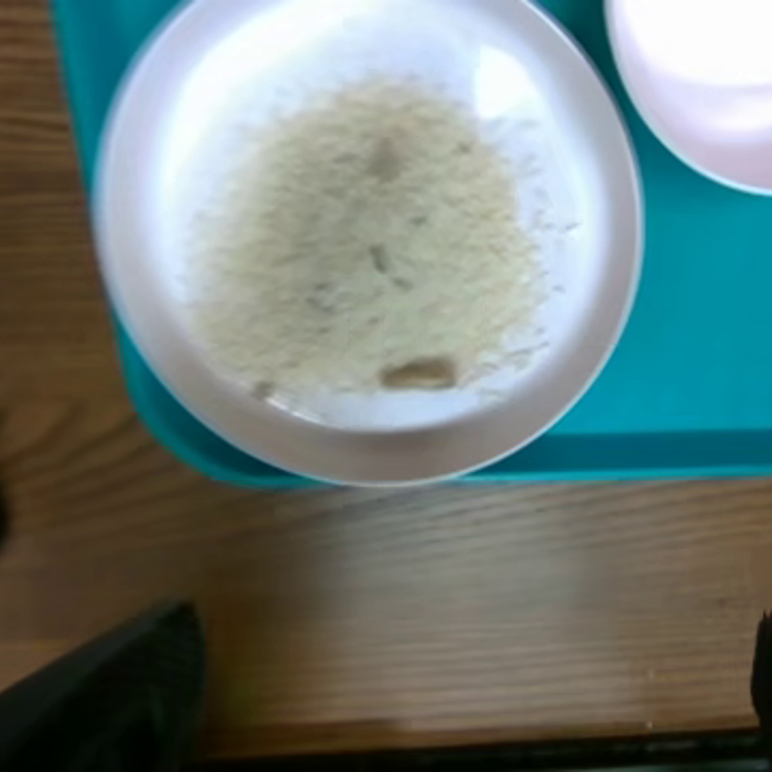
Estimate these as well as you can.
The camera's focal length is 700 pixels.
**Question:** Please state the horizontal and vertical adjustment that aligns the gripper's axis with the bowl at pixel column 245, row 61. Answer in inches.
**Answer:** To center the bowl at pixel column 245, row 61 on the tool axis, the gripper moves 3.0 inches to the left and 2.7 inches up.

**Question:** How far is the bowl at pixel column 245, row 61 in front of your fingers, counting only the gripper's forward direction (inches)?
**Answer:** About 7.0 inches, forward only.

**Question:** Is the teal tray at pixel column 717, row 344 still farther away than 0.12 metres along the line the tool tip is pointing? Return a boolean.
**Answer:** true

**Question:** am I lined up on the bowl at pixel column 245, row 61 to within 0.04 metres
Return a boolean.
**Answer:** false

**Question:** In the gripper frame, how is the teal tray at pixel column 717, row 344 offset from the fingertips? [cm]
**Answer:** Move the gripper 9.6 centimetres to the right, 3.6 centimetres down and 19.1 centimetres forward.

